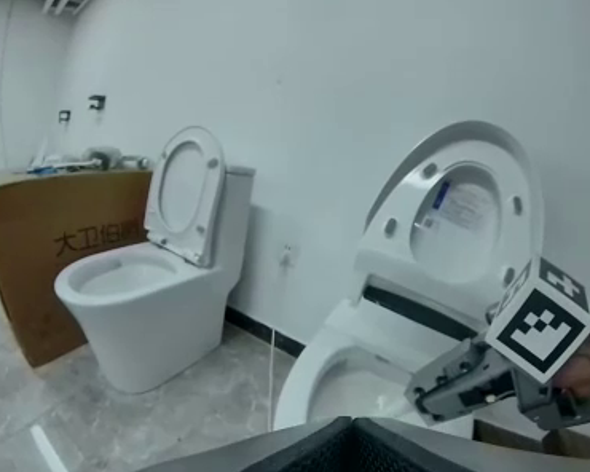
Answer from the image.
Q1. What is the depth value of pixel x=287, y=273, in inches? Tell me briefly.
A1. About 37.1 inches from the camera.

Q2. If I'm looking through this camera, how far away is pixel x=495, y=329, in inches? Tell me briefly.
A2. Approximately 5.3 inches.

Q3. Q: distance between pixel x=365, y=394 and pixel x=128, y=267, in inches? Tell me briefly.
A3. They're about 36.2 inches apart.

Q4. What's the camera depth reading for pixel x=201, y=185, in inches? Tell me briefly.
A4. That's 30.2 inches.

Q5. If I'm looking through this camera, how far away is pixel x=365, y=394, in inches? Tell me briefly.
A5. About 20.3 inches from the camera.

Q6. nearer the camera? pixel x=552, y=276 or pixel x=128, y=267
Tell me briefly.
A6. Going with pixel x=552, y=276.

Q7. Tell me how far into the scene pixel x=176, y=413 sits, measured from the camera. (in inches) Tell me briefly.
A7. The depth is 24.8 inches.

Q8. Distance between pixel x=552, y=276 and pixel x=287, y=273 please
(in inches) Tell me briefly.
A8. Just about 33.9 inches.

